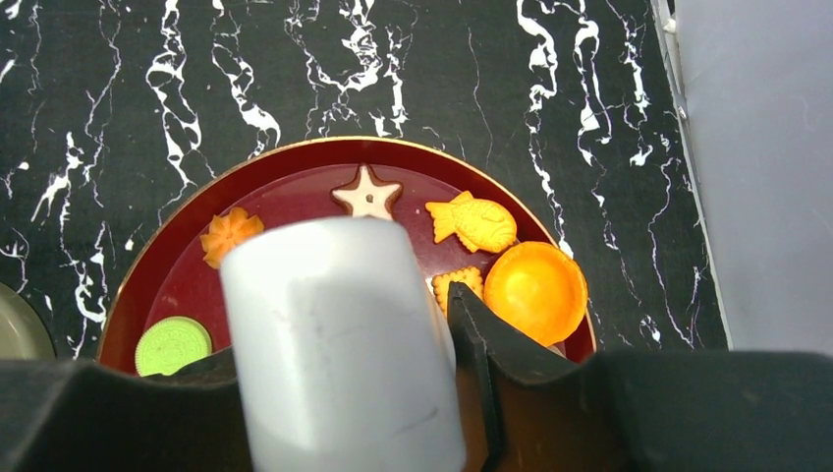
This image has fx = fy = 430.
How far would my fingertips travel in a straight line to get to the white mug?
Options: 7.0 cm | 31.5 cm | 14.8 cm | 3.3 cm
7.0 cm
